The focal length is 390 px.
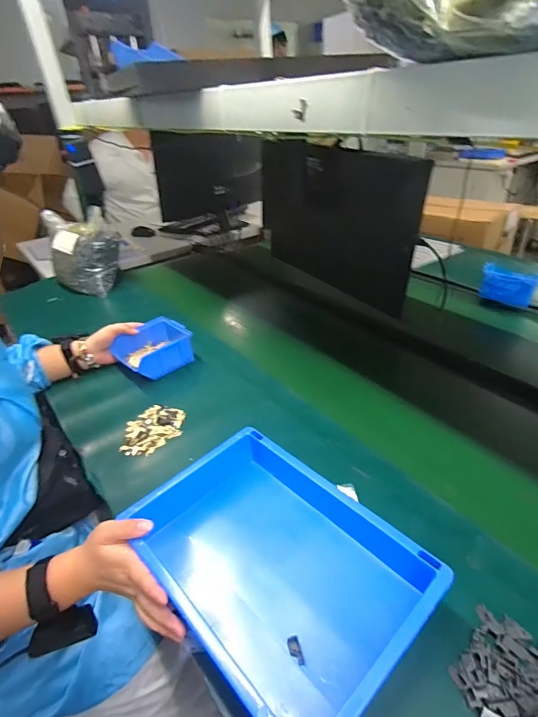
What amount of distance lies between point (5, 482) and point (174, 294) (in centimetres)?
74.6

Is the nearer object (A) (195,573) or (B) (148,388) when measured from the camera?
(A) (195,573)

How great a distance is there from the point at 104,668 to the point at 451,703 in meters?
0.523

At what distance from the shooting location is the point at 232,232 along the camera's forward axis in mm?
1654

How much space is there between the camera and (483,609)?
388mm

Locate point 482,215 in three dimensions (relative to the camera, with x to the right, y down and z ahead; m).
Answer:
(0.783, -0.516, 1.460)

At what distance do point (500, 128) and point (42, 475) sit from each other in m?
0.675

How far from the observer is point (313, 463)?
1.881 feet

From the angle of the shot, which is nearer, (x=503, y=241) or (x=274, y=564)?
(x=274, y=564)

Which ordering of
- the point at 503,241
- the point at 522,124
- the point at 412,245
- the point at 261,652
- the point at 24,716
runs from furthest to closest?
the point at 503,241, the point at 412,245, the point at 24,716, the point at 261,652, the point at 522,124

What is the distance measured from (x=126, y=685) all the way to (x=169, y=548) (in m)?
0.343

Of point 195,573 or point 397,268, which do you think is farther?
point 397,268

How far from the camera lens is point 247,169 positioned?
1547mm

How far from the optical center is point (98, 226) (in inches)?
44.60

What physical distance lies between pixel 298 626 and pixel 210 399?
40.3 cm

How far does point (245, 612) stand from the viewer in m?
0.408

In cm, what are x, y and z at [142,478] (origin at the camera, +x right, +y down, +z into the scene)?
(-18.8, 18.3, 58.5)

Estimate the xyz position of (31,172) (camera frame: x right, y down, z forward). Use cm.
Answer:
(-135.9, -105.6, 236.3)

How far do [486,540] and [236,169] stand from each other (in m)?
1.469

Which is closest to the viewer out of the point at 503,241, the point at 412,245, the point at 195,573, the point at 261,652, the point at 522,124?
the point at 522,124

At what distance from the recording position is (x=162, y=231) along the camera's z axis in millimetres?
1679

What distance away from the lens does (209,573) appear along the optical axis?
44.1cm

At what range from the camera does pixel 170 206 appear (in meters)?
1.510
